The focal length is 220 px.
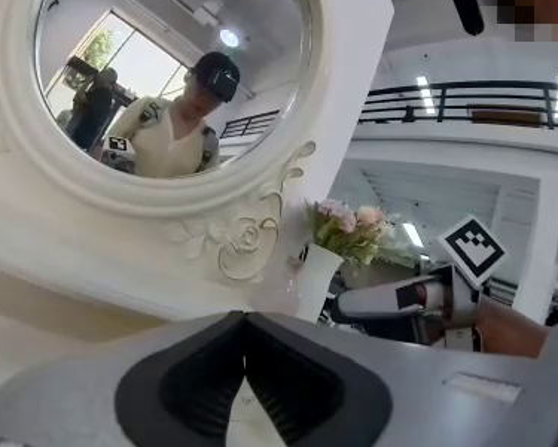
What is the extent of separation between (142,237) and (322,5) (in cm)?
57.9

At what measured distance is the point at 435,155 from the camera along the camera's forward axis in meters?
2.088

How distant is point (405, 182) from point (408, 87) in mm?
1369

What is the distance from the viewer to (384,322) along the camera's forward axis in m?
0.217

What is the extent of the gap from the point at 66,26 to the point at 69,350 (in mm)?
413

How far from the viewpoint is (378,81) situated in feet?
11.818

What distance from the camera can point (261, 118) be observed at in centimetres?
38.0

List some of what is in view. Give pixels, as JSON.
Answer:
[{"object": "mirror", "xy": [164, 49]}]

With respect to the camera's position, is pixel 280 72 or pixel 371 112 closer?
pixel 280 72

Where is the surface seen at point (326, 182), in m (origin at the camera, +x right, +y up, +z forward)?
(0.122, 0.102, 0.566)

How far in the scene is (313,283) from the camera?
0.456m

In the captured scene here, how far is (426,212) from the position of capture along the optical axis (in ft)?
11.739

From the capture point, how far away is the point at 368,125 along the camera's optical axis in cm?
275.6

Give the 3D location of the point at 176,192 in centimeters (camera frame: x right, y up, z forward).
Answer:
(-14.0, 4.1, 28.5)

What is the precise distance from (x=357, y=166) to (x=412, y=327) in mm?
3112

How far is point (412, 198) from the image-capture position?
339.8 cm

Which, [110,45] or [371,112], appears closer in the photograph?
[110,45]
